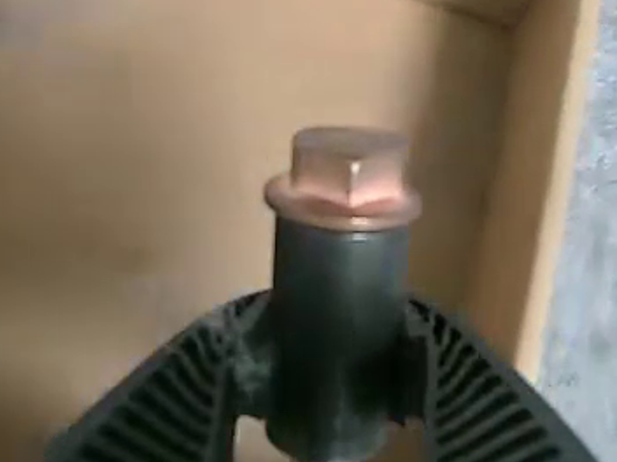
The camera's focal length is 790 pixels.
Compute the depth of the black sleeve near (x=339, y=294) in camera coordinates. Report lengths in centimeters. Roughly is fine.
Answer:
10
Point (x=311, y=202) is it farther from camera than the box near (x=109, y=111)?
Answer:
no
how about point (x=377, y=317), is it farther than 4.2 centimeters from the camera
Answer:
yes
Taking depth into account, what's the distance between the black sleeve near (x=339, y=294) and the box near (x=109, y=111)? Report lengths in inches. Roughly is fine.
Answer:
5
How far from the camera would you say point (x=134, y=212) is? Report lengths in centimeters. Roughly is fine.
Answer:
21
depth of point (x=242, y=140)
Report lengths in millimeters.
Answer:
214
